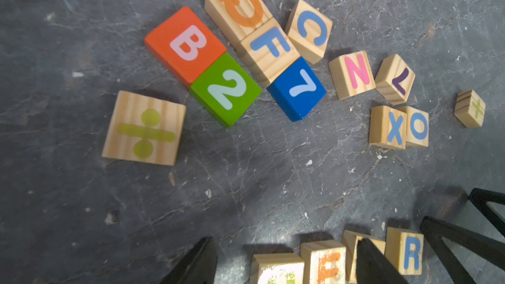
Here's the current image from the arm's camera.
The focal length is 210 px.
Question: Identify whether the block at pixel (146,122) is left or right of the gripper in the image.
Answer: Left.

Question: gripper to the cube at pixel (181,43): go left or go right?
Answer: Left.

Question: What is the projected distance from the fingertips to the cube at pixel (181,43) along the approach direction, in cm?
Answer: 5.8 cm.

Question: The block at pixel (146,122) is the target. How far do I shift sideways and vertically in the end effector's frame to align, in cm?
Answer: Left by 6.7 cm; up by 4.5 cm.

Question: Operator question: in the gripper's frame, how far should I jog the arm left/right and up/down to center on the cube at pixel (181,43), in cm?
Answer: Left by 5.4 cm; up by 7.7 cm.

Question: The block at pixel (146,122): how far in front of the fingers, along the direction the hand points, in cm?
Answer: 3.2 cm.

